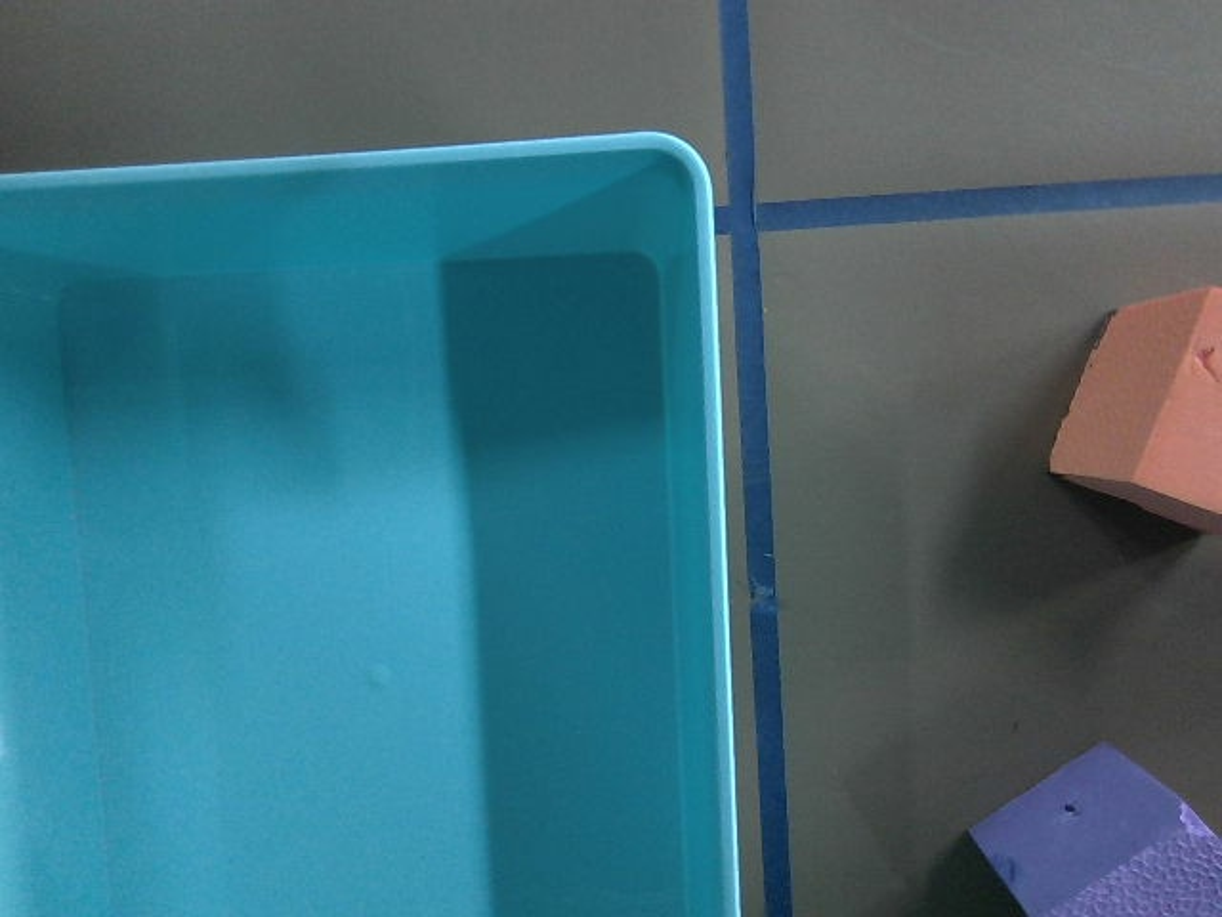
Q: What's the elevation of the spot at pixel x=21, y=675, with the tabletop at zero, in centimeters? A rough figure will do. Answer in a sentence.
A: The spot at pixel x=21, y=675 is 3 centimeters above the tabletop.
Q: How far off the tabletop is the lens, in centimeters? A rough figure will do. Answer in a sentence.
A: The lens's height over the tabletop is 33 centimeters.
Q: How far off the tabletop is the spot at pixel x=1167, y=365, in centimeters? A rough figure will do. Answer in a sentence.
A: Measured up from the tabletop, the spot at pixel x=1167, y=365 is at 5 centimeters.
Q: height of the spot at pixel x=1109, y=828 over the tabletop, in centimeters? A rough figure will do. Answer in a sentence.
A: Measured up from the tabletop, the spot at pixel x=1109, y=828 is at 4 centimeters.
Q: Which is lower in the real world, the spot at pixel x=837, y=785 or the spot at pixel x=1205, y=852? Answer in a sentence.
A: Of the spot at pixel x=837, y=785 and the spot at pixel x=1205, y=852, the spot at pixel x=837, y=785 is lower.
